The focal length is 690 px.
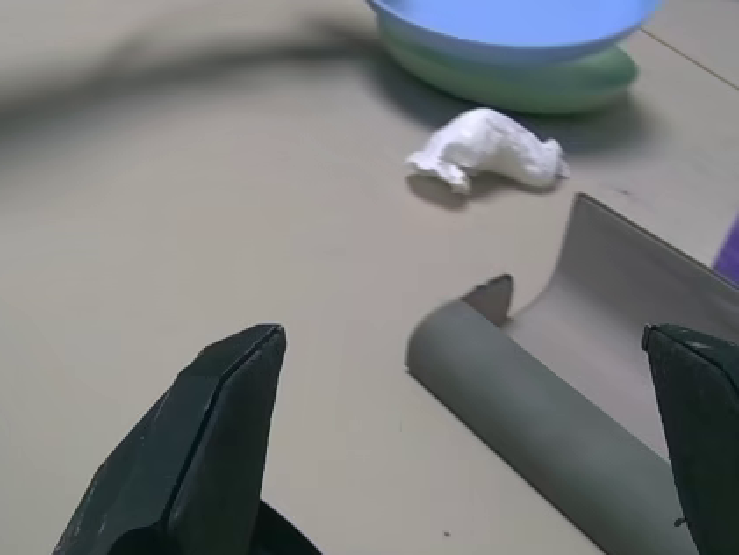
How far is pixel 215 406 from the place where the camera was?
3.84 inches

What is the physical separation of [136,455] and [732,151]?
0.486 metres

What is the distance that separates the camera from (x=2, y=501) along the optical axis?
0.185 meters

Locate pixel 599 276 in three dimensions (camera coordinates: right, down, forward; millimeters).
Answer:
(91, 0, 271)

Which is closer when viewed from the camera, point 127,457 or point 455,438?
point 127,457

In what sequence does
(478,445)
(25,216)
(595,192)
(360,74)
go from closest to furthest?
(478,445), (25,216), (595,192), (360,74)

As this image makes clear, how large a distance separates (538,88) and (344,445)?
29.2 cm

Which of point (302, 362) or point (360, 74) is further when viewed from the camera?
point (360, 74)

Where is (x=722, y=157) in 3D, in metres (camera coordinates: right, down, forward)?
(0.239, -0.081, 0.460)

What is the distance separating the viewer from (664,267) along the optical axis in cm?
24.7

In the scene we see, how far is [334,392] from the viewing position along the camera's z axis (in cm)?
23.6

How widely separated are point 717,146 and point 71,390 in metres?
0.440

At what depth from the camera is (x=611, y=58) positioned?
19.41 inches

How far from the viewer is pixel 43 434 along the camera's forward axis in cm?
20.4

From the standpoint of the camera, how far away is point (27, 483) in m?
0.190

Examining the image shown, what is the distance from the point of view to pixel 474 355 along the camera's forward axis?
0.228 metres

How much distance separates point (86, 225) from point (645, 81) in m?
0.458

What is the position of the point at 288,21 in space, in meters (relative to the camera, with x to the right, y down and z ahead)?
(-0.061, -0.193, 0.530)

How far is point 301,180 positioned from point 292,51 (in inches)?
6.97

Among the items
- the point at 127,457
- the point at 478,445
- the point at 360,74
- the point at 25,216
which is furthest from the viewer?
the point at 360,74

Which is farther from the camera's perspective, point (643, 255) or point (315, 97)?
point (315, 97)

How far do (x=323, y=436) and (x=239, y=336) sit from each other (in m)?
0.109

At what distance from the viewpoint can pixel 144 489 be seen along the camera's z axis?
82mm
